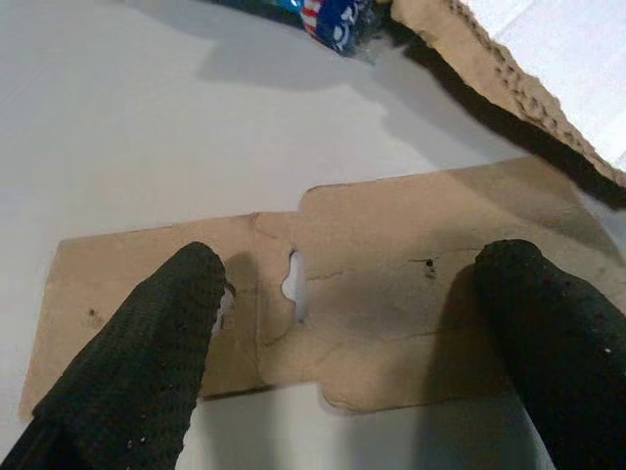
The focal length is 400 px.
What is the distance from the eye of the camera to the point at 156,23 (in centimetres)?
20.3

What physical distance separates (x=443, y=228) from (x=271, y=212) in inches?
2.15

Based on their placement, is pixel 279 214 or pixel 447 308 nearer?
pixel 447 308

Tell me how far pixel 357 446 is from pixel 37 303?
0.348 ft

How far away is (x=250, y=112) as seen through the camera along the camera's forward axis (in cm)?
15.8

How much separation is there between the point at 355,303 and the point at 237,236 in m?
0.04

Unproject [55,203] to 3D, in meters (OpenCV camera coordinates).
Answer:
(-0.096, -0.013, 0.146)

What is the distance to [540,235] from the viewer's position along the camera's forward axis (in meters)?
0.11

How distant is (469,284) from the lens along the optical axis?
10.8cm

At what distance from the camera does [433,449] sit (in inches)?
3.61

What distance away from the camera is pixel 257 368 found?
106 millimetres

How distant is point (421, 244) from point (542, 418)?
0.05 meters

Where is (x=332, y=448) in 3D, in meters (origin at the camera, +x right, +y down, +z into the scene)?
(0.004, 0.051, 0.094)

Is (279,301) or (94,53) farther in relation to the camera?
(94,53)

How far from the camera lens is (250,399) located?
0.10 meters

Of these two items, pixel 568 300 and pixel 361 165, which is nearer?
pixel 568 300

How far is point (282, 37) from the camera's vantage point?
0.596 ft

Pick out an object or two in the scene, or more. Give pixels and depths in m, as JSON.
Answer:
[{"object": "brown cardboard strip", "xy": [323, 295], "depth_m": 0.112}]
